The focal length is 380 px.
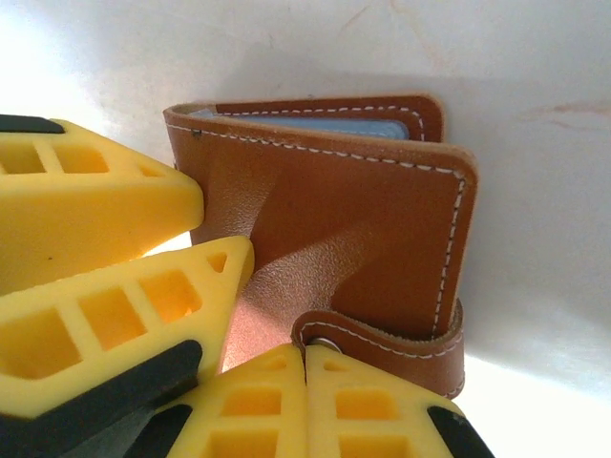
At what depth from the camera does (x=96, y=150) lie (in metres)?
0.090

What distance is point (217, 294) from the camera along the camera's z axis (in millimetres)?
76

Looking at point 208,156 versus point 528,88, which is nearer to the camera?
point 528,88

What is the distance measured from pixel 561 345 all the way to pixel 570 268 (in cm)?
1.9

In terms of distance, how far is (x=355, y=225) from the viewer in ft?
0.241

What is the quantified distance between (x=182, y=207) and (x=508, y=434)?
0.342 ft

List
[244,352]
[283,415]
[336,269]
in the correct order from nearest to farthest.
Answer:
[283,415] → [336,269] → [244,352]

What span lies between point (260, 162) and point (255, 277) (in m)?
0.033

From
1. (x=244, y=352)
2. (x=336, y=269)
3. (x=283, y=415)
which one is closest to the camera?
(x=283, y=415)

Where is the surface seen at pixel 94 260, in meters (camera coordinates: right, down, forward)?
(-0.053, 0.008, 0.095)

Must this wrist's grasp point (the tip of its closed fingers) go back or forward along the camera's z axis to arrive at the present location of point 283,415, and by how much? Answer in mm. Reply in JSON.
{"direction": "back", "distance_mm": 33}

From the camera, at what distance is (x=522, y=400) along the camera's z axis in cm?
9.1

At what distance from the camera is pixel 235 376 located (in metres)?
0.073

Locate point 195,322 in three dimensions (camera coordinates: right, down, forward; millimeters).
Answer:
(-20, 17, 69)

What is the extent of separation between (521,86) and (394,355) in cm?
5.6

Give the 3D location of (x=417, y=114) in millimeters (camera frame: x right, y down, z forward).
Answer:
(22, -22, 71)

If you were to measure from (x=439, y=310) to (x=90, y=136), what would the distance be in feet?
0.294

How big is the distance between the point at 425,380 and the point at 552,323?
30 millimetres

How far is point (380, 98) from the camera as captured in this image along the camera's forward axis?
0.244 ft

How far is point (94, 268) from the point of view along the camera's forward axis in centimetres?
9.7

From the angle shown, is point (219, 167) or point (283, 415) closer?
point (283, 415)

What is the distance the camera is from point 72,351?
2.40 inches

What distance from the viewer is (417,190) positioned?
63 millimetres

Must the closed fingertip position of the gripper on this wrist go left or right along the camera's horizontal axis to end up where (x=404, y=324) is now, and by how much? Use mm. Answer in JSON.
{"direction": "right", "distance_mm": 19}

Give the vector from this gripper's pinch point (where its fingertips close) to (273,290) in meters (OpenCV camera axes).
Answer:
(-0.009, -0.018, 0.004)

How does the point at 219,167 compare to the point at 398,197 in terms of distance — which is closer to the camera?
the point at 398,197

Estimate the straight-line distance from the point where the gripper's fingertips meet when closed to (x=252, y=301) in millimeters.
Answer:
24
